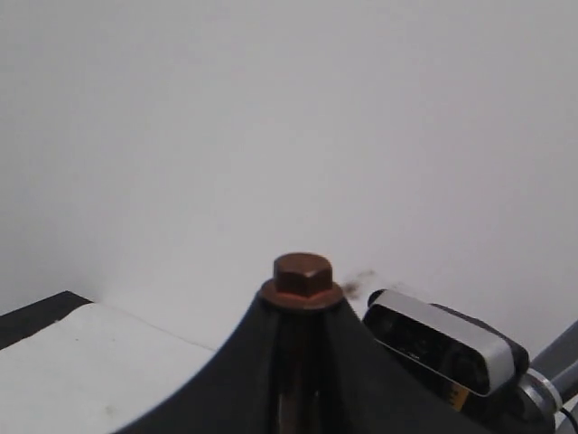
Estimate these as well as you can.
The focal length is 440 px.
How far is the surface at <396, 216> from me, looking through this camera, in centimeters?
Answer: 58.1
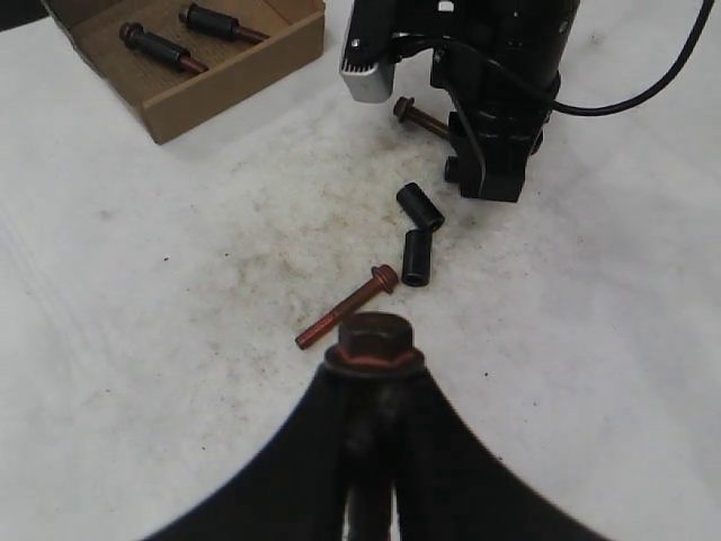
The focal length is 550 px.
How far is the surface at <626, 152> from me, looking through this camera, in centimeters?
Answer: 42.2
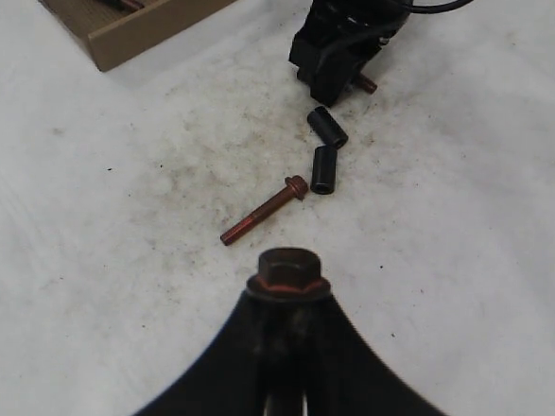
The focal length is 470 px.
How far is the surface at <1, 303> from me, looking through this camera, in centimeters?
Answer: 30.8
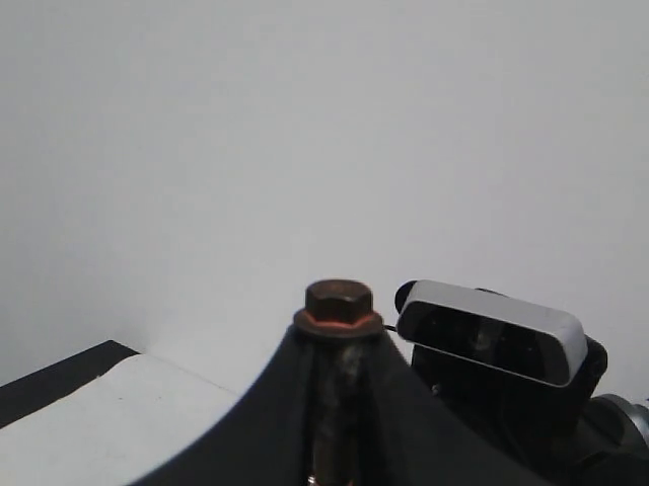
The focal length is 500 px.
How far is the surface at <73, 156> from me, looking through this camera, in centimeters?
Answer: 71.0
